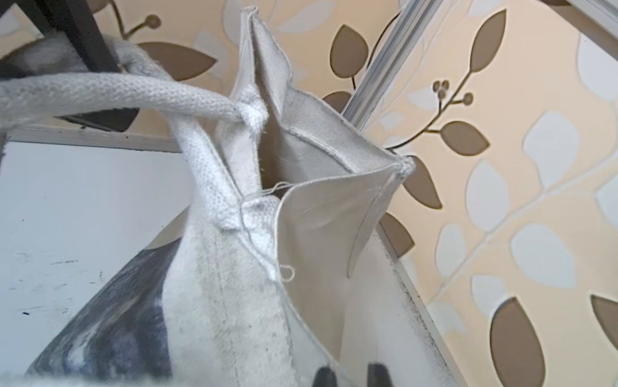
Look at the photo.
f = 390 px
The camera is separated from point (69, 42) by 16.7 cm.
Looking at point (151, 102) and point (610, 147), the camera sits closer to point (151, 102).
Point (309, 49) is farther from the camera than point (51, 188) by 14.6 cm.
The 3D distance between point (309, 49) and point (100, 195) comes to 33.4 cm.
